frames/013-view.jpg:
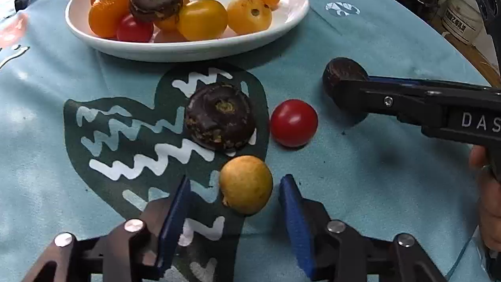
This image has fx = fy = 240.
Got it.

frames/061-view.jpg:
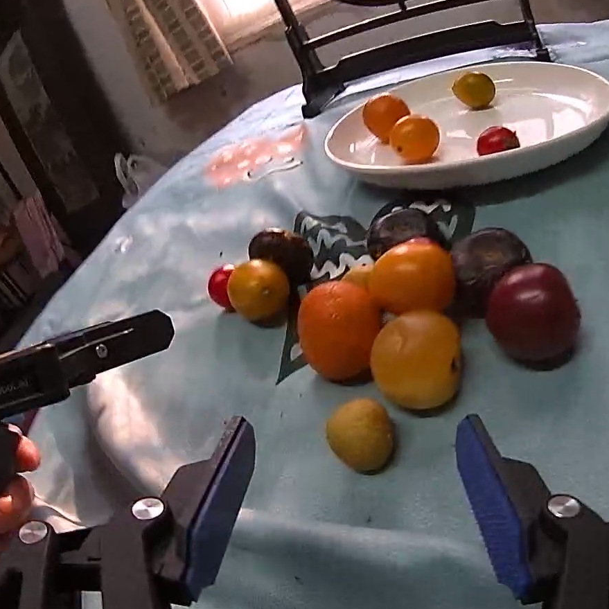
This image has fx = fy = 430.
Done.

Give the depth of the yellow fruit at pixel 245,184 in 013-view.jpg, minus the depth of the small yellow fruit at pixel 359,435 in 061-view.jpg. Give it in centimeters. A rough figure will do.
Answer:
-4
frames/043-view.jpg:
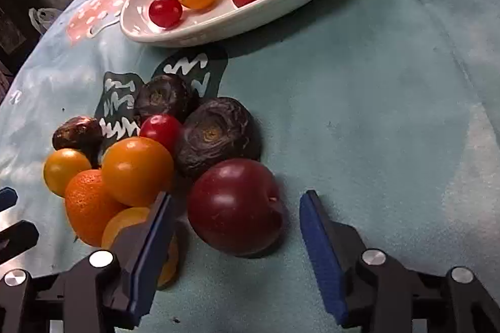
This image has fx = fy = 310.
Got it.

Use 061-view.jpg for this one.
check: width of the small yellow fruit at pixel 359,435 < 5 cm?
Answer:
yep
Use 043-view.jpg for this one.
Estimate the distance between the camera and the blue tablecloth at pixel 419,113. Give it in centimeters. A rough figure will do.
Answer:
12
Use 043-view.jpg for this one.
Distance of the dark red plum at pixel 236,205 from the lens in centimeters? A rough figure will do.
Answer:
11
